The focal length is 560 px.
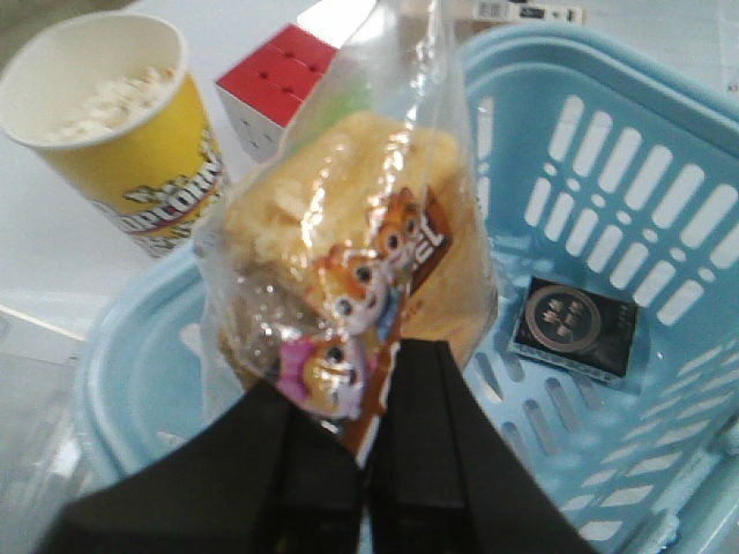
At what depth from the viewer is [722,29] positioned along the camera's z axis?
55.1 centimetres

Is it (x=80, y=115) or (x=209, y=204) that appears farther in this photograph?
(x=209, y=204)

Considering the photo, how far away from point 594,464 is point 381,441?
313mm

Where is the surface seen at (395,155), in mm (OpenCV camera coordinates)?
(5, -19, 111)

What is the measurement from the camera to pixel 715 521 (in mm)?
185

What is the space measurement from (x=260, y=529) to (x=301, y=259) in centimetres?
4.2

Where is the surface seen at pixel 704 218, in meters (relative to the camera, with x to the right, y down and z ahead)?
(0.183, -0.018, 0.312)

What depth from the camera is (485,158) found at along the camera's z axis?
1.234 feet

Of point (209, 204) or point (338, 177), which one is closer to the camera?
point (338, 177)

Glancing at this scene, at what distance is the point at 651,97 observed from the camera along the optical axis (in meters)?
0.29

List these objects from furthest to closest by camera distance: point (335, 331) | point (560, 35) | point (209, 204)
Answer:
point (209, 204) → point (560, 35) → point (335, 331)

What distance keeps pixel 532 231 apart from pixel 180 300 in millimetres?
272

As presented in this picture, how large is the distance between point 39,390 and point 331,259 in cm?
43.8

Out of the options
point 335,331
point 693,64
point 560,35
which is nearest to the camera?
point 335,331

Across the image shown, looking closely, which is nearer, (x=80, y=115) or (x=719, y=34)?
(x=80, y=115)

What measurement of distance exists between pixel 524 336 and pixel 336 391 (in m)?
0.32

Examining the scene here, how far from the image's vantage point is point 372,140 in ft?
0.37

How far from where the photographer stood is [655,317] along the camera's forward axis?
38.4 centimetres

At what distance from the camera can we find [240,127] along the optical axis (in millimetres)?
485

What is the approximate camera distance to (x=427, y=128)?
119 millimetres

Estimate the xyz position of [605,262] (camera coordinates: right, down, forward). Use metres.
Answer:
(0.162, 0.008, 0.393)

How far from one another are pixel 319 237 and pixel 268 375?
0.02m

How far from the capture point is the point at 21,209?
0.53 meters
